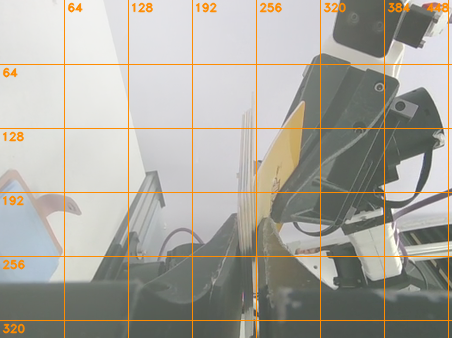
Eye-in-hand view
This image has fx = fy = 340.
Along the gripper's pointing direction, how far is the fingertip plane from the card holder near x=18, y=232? 6.2 centimetres.
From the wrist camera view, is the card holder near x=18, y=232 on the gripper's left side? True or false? True.
